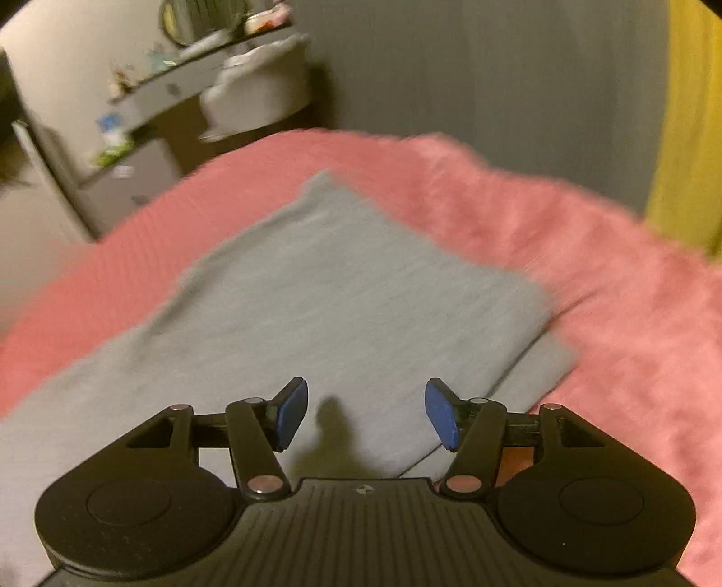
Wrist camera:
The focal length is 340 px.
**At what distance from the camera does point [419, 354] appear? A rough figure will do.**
18 cm

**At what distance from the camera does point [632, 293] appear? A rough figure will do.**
17 cm

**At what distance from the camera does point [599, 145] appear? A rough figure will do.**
58 cm

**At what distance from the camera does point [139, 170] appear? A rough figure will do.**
104 cm

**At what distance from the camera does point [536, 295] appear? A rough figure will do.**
19 cm

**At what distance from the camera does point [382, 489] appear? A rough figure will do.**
6 cm

